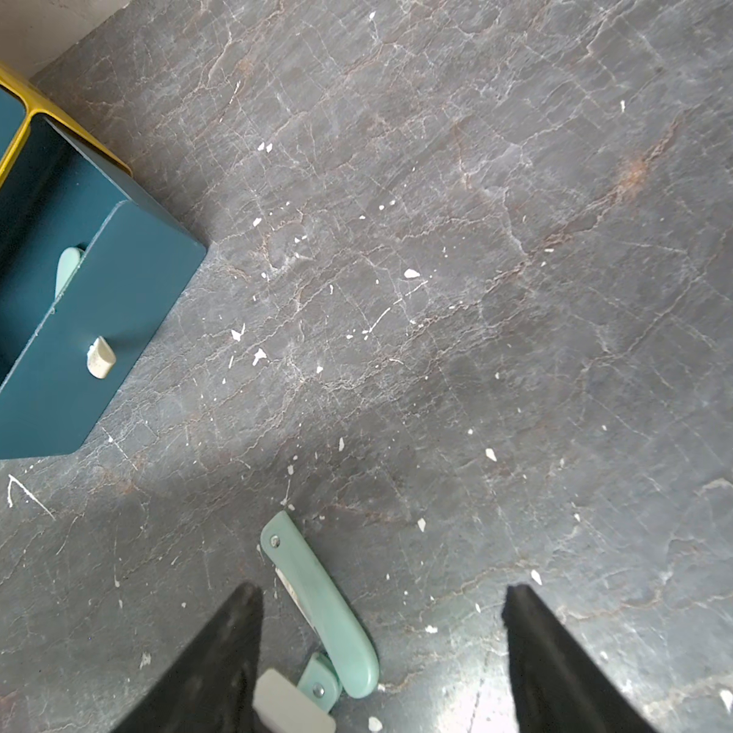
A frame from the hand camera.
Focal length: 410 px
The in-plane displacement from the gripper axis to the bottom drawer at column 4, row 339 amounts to 33 centimetres left and 5 centimetres down.
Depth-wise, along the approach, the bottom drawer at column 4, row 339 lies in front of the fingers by 26 centimetres.
